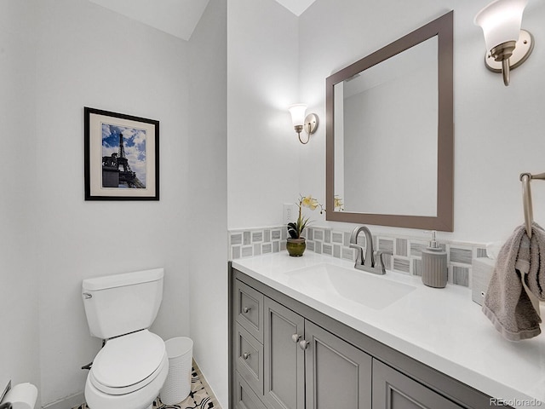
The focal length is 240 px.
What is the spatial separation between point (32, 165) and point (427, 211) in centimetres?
213

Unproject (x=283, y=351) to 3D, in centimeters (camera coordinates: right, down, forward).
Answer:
(5, 63, 101)

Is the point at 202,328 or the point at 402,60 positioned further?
the point at 202,328

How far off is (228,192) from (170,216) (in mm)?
791

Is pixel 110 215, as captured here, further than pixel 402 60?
Yes

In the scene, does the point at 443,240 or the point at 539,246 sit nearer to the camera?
the point at 539,246

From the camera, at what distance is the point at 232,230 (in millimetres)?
1395

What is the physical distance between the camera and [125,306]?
156 centimetres

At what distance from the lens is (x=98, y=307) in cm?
147

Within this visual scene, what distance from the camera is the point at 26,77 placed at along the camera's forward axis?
130 centimetres

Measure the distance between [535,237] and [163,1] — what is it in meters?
2.23

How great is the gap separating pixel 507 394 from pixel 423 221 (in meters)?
0.73

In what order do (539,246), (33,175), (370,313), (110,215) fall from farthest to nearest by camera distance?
(110,215) → (33,175) → (370,313) → (539,246)

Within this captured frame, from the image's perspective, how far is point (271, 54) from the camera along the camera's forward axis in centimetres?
158

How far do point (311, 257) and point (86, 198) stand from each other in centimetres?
153

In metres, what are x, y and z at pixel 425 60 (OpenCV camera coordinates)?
(0.69, -0.64, 1.06)

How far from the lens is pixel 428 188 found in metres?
1.05

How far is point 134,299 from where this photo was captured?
1.60 meters

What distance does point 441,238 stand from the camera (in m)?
1.01

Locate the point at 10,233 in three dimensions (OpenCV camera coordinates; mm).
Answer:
(-1211, 136, 1092)

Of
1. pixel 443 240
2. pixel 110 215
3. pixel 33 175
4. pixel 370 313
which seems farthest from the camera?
pixel 110 215

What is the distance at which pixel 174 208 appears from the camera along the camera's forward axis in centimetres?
194

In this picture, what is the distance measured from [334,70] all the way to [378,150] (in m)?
0.61
